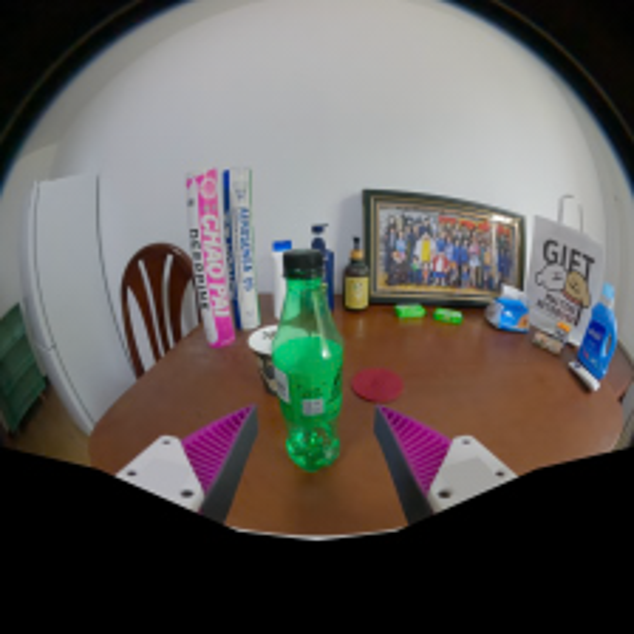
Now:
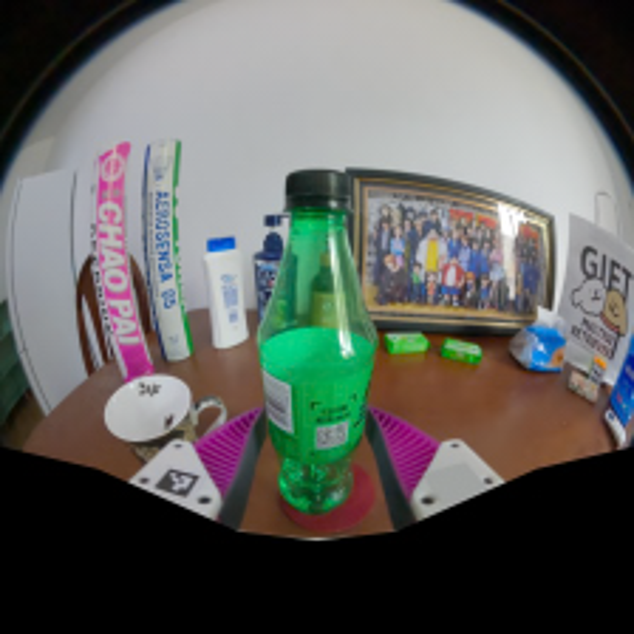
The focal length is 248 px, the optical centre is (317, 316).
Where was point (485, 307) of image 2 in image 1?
[466, 286]
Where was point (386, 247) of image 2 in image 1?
[393, 245]
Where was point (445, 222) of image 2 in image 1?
[435, 226]
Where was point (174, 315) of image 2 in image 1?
[251, 296]
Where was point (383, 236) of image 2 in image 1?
[391, 237]
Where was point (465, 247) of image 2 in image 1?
[449, 244]
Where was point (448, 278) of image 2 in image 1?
[438, 266]
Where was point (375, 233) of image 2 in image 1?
[384, 235]
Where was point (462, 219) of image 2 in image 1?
[448, 223]
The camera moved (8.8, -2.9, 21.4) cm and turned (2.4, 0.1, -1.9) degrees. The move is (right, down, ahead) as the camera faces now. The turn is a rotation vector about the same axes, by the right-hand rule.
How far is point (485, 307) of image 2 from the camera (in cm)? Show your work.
In image 1: (466, 286)
Lens distortion: too large to triangulate
Depth ~ 49.4 cm
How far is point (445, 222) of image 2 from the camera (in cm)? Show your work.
In image 1: (435, 226)
Lens distortion: too large to triangulate
Depth ~ 47.0 cm
